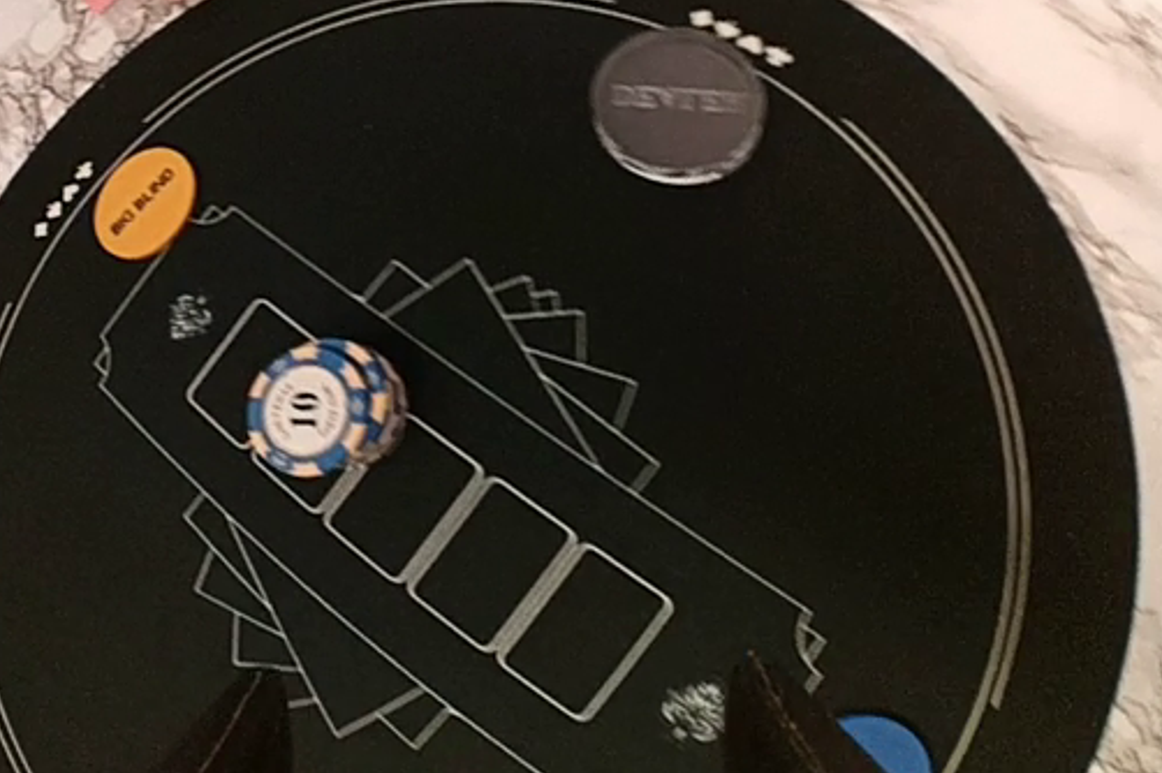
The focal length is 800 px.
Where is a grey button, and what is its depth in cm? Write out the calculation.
Location: (677, 96)
Edge pixels: (593, 107), (765, 107)
Size in pixels = 765 - 593 = 172 px
Actual size ~ 6.0 cm
Depth = focal length * actual size / size in pixels = 800 * 6.0 / 172 = 27.9 cm
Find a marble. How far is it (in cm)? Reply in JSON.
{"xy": [1089, 15], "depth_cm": 25.9}
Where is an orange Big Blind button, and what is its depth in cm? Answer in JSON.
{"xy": [142, 207], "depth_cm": 29.8}
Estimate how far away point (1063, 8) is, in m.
0.262
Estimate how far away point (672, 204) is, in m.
0.262
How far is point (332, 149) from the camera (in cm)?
29.3
